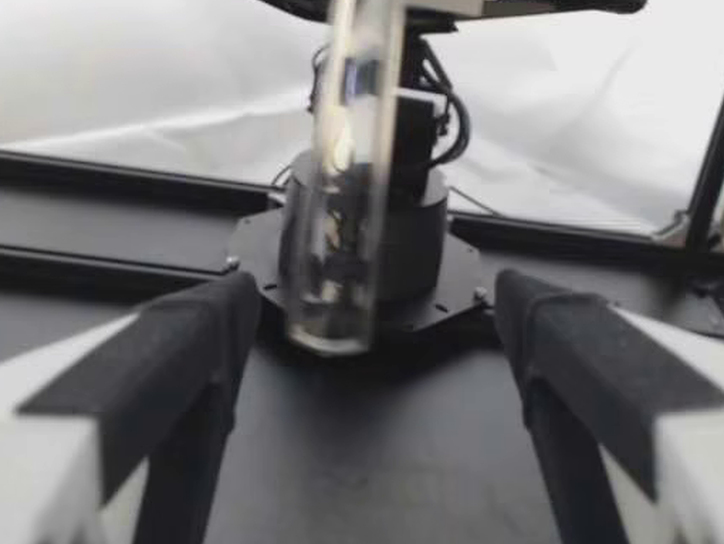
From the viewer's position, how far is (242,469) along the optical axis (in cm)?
51.6

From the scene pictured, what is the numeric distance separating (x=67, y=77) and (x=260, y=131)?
193 mm

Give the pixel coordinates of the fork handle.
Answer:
(347, 195)

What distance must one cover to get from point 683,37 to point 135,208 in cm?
51.6

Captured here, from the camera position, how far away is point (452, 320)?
64.0 cm

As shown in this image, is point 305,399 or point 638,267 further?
point 638,267

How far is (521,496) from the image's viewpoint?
0.52 m

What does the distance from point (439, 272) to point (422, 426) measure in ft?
0.49

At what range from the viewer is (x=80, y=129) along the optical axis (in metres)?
0.92

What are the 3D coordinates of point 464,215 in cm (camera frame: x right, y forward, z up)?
(9.1, 80.1, 5.0)

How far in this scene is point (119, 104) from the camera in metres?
0.92

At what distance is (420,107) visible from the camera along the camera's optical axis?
21.60 inches

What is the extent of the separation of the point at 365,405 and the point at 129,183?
13.34 inches

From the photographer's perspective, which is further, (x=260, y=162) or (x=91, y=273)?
(x=260, y=162)

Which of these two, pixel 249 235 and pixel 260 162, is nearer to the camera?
pixel 249 235

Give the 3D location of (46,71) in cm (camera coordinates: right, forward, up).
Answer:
(-30.4, 87.8, 19.3)

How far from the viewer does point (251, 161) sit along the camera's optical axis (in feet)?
2.95

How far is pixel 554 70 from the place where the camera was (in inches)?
35.16
